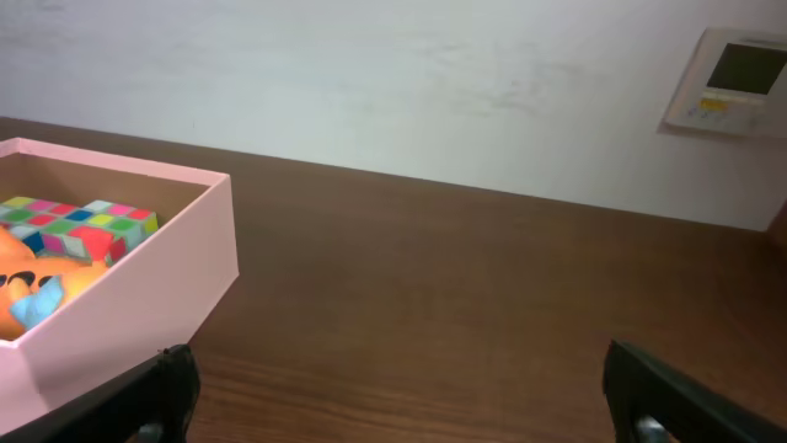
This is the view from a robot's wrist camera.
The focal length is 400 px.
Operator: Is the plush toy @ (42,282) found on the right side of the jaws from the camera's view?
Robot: nope
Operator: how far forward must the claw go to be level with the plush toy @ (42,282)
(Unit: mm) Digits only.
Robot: 132
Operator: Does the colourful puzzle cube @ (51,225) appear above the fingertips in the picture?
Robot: yep
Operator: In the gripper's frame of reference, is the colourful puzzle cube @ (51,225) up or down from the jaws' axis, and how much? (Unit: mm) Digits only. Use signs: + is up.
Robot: -61
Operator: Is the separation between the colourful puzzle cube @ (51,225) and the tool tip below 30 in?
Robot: yep
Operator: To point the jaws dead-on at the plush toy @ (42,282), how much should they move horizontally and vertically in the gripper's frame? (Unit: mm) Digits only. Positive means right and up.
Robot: (-215, -65)
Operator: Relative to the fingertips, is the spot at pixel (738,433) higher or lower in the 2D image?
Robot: lower
